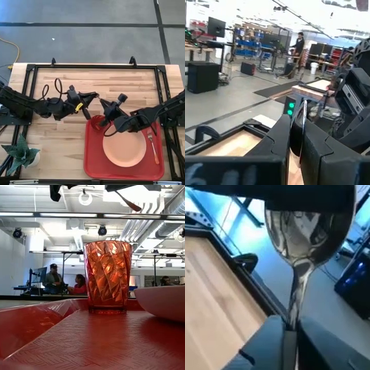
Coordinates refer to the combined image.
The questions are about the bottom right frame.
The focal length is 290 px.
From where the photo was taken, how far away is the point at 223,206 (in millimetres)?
3414

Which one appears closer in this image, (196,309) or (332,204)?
(332,204)

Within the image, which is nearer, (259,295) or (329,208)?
(329,208)

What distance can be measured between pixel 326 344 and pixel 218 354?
0.40m

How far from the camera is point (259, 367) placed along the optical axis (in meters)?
0.07

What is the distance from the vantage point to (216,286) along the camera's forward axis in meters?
0.59

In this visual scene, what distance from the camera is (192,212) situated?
2.387ft

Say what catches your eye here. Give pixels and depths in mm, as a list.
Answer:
- spoon (304, 237): 117 mm

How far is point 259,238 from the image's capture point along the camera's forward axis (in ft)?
10.58

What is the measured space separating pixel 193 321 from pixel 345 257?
3.88 m

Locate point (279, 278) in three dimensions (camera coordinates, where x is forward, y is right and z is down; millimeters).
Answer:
(2771, 13, 8)

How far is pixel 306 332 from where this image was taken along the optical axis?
8.9cm

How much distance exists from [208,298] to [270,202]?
1.495ft

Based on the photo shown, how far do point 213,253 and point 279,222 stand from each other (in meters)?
0.58

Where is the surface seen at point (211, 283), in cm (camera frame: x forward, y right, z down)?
(58.4, -13.4, 1.3)

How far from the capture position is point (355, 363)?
2.77 inches

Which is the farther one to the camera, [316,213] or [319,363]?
[316,213]

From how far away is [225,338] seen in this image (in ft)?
1.60
